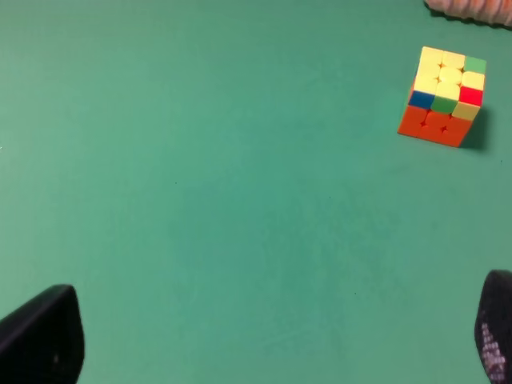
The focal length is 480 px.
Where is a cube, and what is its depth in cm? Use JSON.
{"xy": [443, 106], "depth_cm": 39.9}
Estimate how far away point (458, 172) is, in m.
0.421
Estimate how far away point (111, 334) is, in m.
0.347
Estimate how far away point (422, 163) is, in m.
0.425
